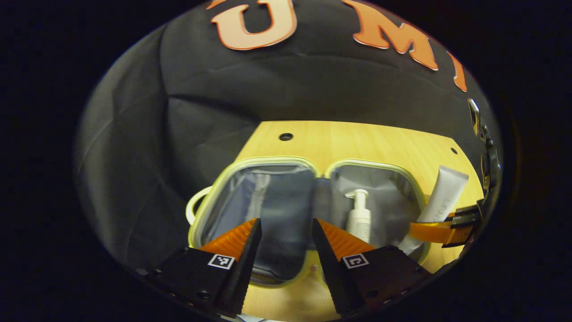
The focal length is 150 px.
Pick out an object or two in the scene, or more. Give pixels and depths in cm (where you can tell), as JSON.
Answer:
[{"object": "small suitcase", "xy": [268, 159], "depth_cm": 31.1}, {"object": "white pump bottle", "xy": [359, 217]}, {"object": "tube", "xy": [443, 197]}]

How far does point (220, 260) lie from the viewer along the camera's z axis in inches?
2.36

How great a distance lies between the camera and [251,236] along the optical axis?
105 millimetres

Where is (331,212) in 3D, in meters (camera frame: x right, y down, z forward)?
(0.071, 0.084, 0.200)

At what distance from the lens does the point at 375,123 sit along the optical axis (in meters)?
0.526

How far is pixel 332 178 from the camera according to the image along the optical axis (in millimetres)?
278

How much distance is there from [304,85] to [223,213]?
510 millimetres

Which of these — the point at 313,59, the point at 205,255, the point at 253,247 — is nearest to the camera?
the point at 205,255

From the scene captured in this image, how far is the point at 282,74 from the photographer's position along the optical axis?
414mm

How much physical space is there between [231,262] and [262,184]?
230 mm

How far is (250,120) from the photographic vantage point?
643mm

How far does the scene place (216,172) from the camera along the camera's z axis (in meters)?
0.728

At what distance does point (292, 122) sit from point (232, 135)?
0.306 meters

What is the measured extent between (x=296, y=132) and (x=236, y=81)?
0.340m

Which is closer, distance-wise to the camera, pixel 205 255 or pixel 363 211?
pixel 205 255

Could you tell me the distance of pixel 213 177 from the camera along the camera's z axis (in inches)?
28.94

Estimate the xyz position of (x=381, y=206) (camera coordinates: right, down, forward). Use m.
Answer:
(0.206, 0.102, 0.243)

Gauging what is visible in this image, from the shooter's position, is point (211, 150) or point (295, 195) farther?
point (211, 150)
